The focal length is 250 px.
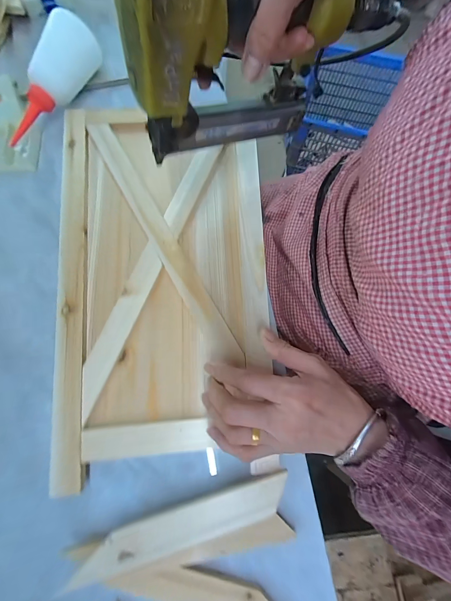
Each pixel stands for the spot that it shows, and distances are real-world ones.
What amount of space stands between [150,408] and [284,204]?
309 millimetres

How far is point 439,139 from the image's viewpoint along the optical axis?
0.405 feet

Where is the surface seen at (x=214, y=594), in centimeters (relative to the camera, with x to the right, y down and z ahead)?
(-0.9, 25.1, 21.7)

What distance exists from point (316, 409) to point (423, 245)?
0.431 ft

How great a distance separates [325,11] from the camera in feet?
0.615

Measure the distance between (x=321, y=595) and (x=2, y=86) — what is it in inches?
28.33

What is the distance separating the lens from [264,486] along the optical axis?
226mm

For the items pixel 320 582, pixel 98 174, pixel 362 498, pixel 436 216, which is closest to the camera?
pixel 436 216

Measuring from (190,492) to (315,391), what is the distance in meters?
0.150

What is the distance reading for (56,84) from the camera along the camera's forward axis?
33.8 centimetres

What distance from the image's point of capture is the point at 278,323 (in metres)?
0.326

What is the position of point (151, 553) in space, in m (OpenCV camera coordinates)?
(-0.060, 0.207, 0.208)

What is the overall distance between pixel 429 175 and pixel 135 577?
0.348 metres

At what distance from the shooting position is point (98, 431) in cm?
24.0

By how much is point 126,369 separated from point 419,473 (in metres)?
0.257

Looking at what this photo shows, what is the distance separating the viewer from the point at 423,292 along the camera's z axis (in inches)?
5.19

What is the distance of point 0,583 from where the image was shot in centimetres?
22.3

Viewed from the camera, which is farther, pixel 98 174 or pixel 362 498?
pixel 98 174

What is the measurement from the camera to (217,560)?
0.222 meters

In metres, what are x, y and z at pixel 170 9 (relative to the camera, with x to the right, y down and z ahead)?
(-0.030, -0.159, 0.139)

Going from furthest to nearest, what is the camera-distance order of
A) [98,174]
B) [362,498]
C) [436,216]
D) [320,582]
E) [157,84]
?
[98,174] > [320,582] > [362,498] > [157,84] > [436,216]

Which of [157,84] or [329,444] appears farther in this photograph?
[329,444]

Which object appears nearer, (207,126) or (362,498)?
(362,498)
